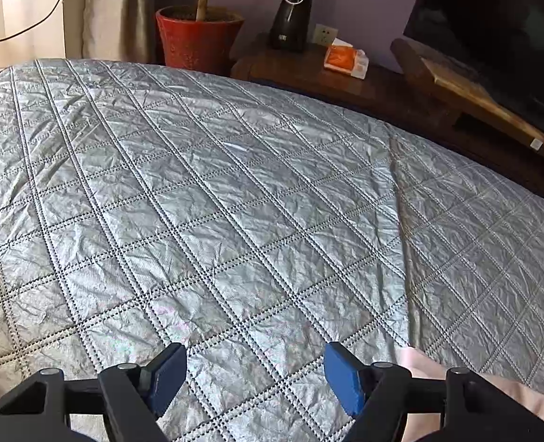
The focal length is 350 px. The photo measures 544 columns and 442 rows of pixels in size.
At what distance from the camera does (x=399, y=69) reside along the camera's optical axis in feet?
3.98

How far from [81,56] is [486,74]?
129.6cm

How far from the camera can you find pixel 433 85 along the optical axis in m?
0.83

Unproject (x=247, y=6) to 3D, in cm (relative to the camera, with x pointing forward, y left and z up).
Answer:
(113.4, 7.9, 79.9)

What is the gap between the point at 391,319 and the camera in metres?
0.27

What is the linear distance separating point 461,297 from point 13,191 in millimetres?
454

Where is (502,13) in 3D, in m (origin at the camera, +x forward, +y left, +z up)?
(0.756, -0.692, 0.652)

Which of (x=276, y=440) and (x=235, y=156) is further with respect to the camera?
(x=235, y=156)

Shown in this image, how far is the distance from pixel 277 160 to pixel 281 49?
0.82 meters

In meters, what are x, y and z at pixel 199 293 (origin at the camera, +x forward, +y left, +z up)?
(0.252, 0.053, -0.053)

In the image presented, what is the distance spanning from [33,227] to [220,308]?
181 millimetres

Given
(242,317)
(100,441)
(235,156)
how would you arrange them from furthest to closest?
(235,156) > (242,317) > (100,441)

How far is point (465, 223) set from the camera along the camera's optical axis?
39.7 centimetres

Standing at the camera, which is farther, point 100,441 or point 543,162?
point 543,162

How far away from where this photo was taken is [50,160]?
318mm

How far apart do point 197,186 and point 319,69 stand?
814mm

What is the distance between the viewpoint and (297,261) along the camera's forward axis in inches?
11.54

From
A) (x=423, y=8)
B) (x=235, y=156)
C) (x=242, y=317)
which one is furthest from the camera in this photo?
(x=423, y=8)

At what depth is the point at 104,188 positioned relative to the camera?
304mm

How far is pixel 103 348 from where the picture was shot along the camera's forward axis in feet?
0.67

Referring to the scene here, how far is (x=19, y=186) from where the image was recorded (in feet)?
0.94

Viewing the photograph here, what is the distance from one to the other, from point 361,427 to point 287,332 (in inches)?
7.21

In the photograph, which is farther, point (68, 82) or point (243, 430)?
point (68, 82)
